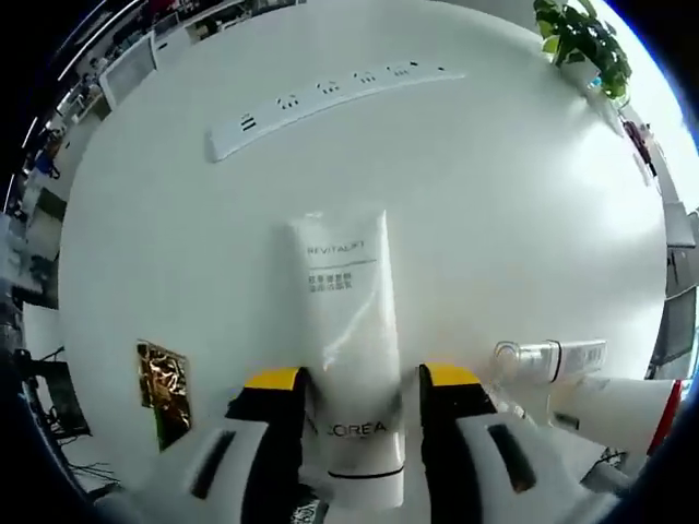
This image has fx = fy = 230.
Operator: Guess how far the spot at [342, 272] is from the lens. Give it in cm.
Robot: about 11.4 cm
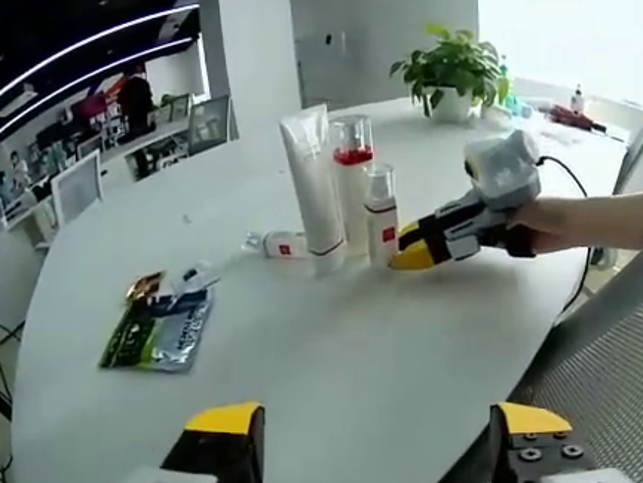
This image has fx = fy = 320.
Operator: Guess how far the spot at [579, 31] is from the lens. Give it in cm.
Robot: about 121.5 cm
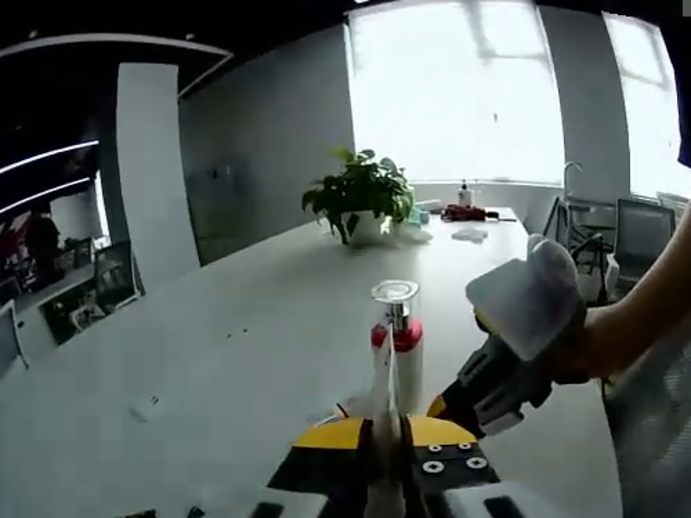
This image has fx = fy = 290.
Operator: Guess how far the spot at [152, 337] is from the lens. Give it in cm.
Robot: about 53.5 cm
